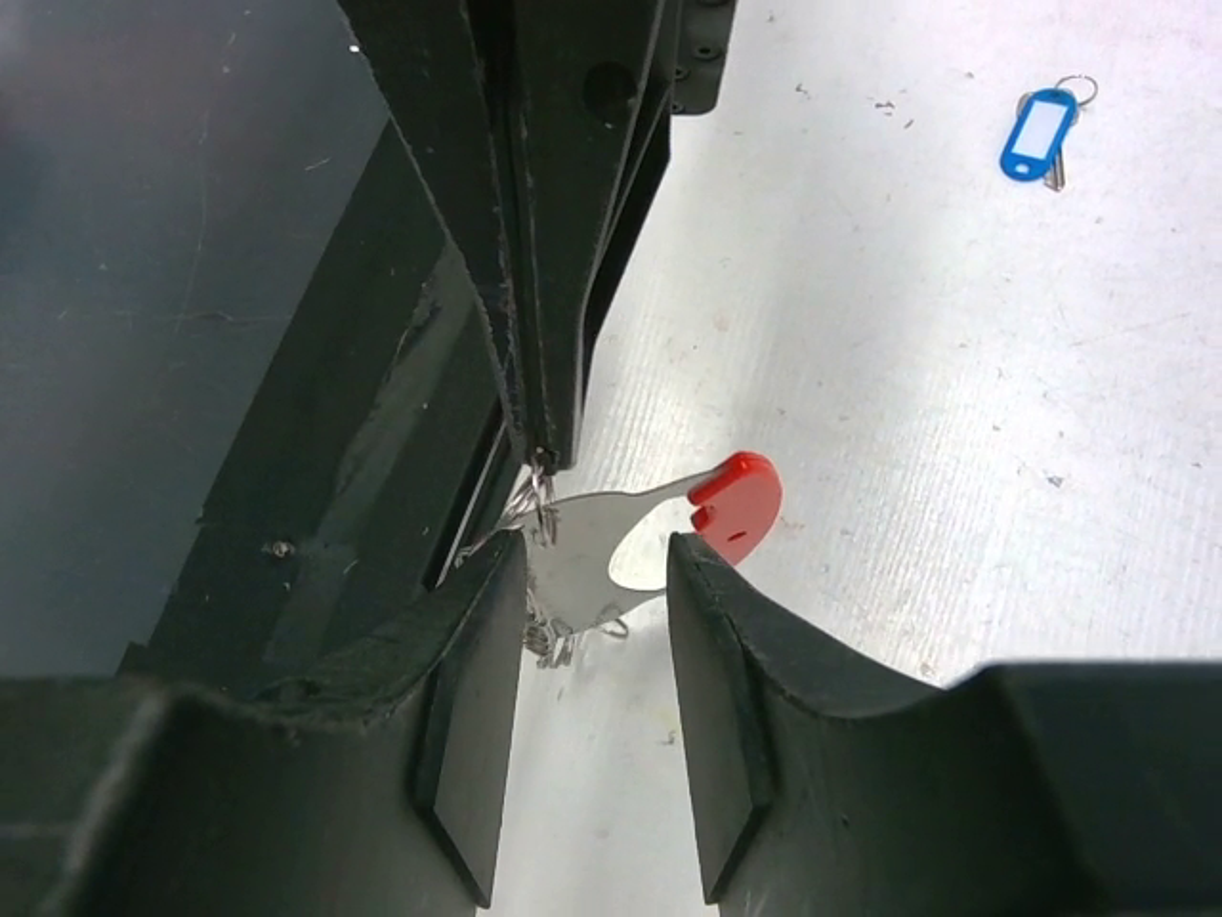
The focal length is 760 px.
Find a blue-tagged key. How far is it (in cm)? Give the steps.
Location: (1051, 109)
Edge pixels: (1016, 123), (1061, 144)
Size in the image = √((1061 − 1016)² + (144 − 123)²) = 50 px
Physical size ≈ 2.2 cm
Distance = focal length × physical size / size in the image = 760 × 2.2 / 50 = 33.4 cm
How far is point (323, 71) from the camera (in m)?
0.460
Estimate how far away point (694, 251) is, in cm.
37.0
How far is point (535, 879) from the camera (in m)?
0.304
